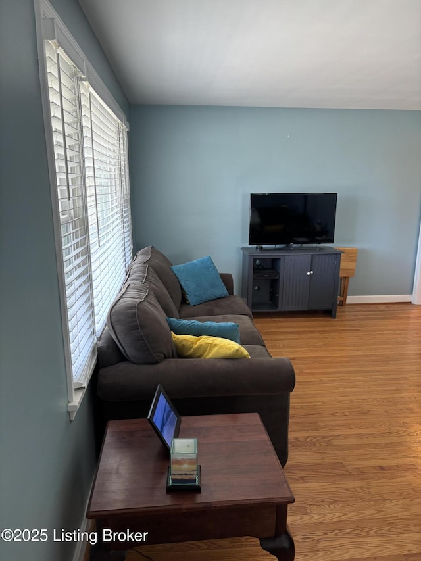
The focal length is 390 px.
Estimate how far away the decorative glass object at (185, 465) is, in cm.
127.9
